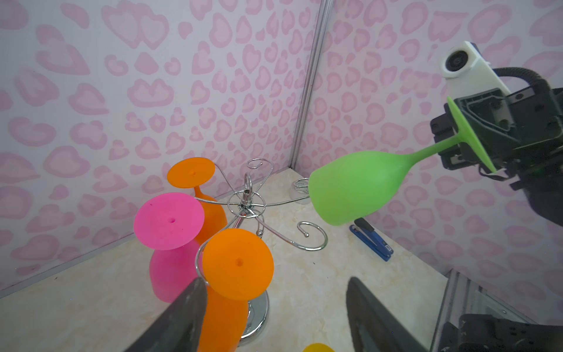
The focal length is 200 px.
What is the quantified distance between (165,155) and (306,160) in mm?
644

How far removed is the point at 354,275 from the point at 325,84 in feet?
2.215

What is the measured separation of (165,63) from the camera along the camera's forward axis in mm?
483

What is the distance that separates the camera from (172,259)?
0.277 m

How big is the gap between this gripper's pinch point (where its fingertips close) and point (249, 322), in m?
0.436

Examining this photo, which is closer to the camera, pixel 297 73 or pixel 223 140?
pixel 223 140

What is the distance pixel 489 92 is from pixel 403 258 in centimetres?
60.6

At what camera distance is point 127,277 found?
497 millimetres

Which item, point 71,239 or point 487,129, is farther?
point 71,239

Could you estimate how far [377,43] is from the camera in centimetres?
64.9

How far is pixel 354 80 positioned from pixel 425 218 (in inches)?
20.65

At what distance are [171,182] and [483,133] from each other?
1.285 feet

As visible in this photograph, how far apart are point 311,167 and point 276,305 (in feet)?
2.077

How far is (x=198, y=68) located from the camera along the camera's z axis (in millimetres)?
538

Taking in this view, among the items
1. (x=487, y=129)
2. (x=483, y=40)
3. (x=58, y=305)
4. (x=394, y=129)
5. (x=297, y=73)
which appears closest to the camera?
(x=487, y=129)

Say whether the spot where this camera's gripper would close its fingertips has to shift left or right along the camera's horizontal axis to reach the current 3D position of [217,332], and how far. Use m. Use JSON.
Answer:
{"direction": "left", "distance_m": 0.065}

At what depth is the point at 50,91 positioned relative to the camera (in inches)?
14.77

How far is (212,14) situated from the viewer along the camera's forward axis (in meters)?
0.504

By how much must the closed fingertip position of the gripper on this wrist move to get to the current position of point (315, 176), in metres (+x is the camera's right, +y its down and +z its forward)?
(0.059, -0.050, 0.184)

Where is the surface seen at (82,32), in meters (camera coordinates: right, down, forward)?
(-0.360, -0.254, 0.371)

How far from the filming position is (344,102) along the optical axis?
784 mm

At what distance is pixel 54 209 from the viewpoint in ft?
1.499

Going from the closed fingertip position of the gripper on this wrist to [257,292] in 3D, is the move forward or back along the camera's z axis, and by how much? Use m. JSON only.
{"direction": "forward", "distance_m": 0.094}

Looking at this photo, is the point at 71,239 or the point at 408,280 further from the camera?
the point at 408,280

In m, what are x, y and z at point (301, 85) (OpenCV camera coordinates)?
(0.119, -0.362, 0.840)

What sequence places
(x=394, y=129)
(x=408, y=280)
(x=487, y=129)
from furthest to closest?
(x=394, y=129)
(x=408, y=280)
(x=487, y=129)

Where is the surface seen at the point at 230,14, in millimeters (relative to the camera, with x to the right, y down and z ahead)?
(-117, -408, 532)
